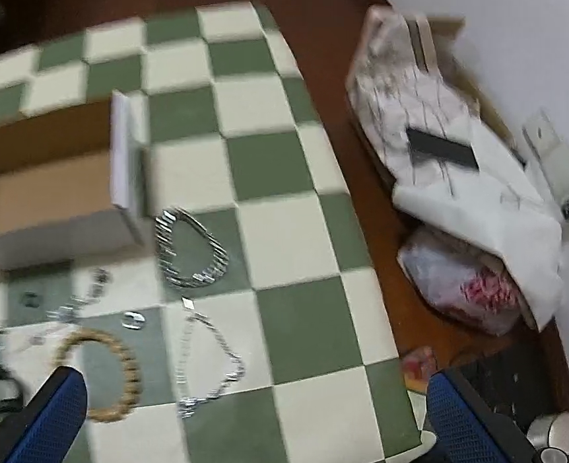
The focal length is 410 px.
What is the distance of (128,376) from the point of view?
290 mm

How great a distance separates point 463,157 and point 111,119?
2.115ft

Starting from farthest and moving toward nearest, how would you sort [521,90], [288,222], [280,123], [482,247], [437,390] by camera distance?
[521,90]
[482,247]
[280,123]
[288,222]
[437,390]

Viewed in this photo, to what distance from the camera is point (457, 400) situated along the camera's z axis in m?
0.09

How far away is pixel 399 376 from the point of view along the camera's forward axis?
12.49 inches

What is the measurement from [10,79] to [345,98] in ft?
2.75

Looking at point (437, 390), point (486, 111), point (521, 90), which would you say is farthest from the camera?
point (486, 111)

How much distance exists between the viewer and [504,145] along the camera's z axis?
0.76 metres

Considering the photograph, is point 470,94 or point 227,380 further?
point 470,94

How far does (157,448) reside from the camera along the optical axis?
0.27 metres

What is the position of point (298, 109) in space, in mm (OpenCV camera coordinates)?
(16, -131, 425)

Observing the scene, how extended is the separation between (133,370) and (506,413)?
2.511ft

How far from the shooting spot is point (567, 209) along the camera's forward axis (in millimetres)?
614

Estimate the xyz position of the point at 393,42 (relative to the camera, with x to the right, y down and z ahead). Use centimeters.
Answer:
(22.7, -38.9, 75.5)

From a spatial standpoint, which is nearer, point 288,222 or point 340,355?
point 340,355

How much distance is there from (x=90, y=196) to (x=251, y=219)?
15.6 centimetres

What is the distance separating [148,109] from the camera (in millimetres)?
408

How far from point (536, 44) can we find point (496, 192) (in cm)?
33.5

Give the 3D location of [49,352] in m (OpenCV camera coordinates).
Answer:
(-0.197, 0.100, 0.291)

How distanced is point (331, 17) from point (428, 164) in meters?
0.78

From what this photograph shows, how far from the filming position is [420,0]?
100.0 cm

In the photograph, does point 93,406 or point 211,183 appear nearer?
point 93,406

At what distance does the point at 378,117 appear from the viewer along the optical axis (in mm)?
763
